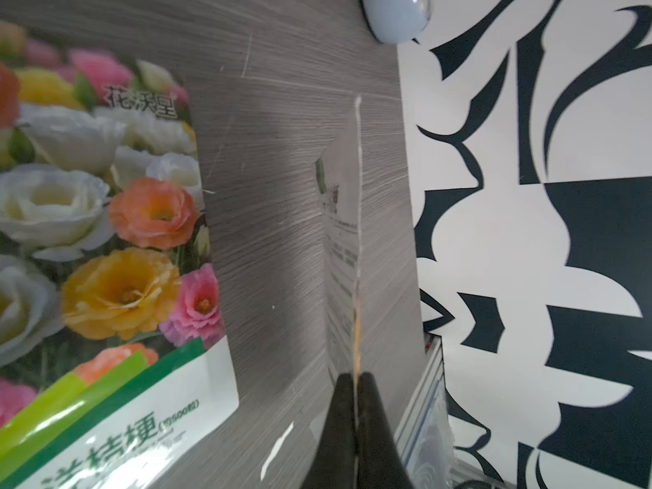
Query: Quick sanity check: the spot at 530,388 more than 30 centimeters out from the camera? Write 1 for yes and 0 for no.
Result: 1
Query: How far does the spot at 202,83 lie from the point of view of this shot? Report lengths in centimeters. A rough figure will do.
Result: About 14 centimeters.
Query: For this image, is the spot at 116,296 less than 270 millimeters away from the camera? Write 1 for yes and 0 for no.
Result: 1
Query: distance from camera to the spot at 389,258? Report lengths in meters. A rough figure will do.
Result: About 0.33 meters.
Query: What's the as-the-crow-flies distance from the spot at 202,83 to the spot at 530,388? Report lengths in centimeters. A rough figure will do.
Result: About 58 centimeters.
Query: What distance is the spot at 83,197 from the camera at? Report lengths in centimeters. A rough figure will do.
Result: About 11 centimeters.
